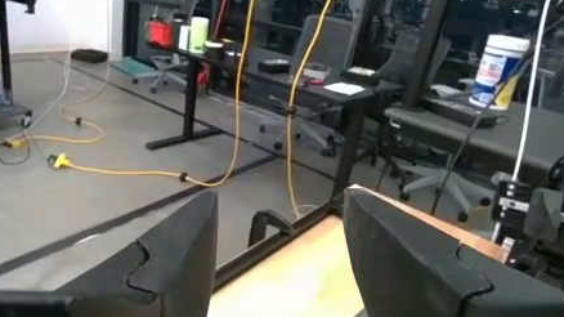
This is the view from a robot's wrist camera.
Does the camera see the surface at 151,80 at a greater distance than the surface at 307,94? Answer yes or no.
Yes.
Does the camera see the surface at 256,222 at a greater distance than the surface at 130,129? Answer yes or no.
No.
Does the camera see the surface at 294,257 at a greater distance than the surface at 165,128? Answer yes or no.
No.
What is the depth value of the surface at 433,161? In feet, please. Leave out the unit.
10.5
